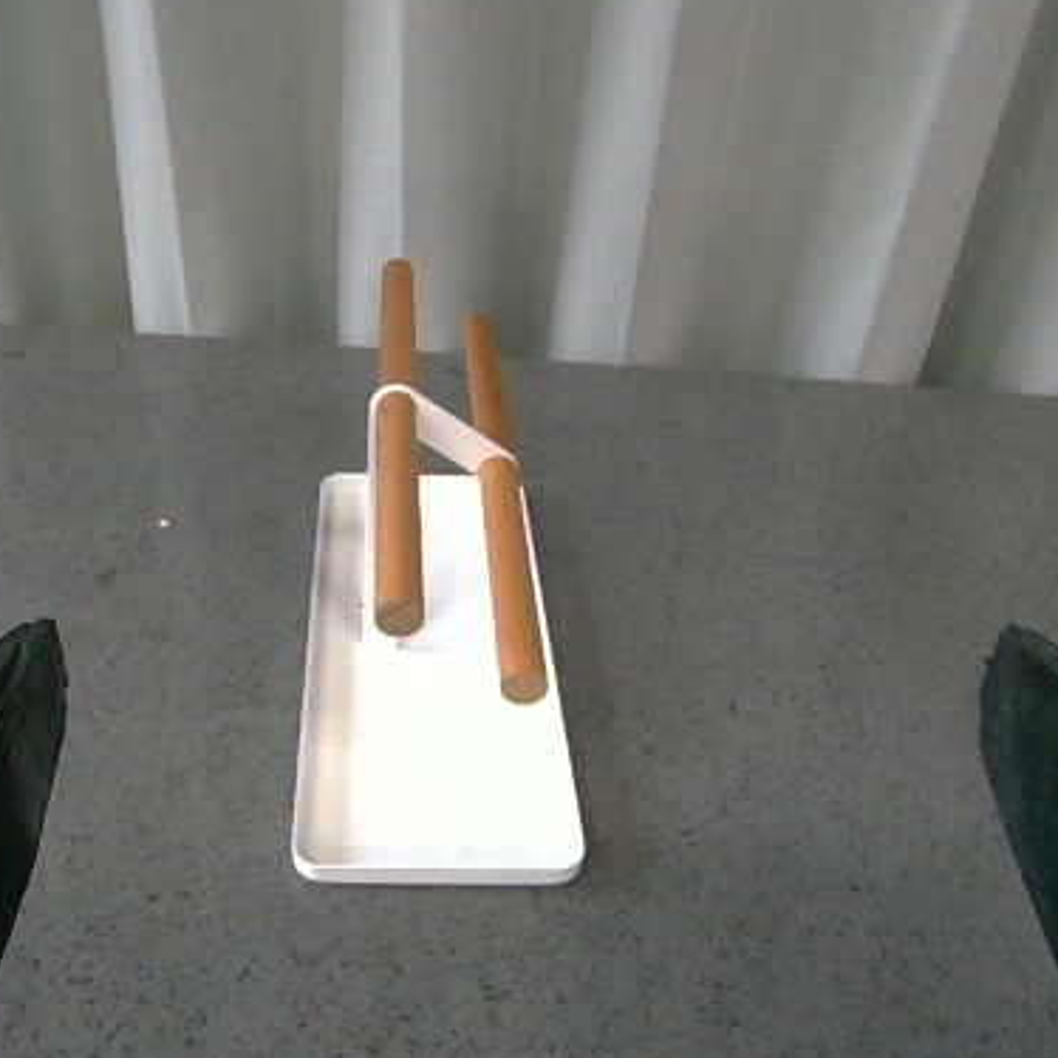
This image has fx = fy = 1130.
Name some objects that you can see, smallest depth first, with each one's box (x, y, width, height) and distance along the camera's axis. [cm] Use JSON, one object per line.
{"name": "brown wooden rod", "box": [464, 314, 85, 390], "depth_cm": 35.1}
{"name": "brown wooden rod", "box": [373, 260, 51, 376], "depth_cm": 35.7}
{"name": "white tray", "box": [291, 475, 295, 410], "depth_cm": 44.7}

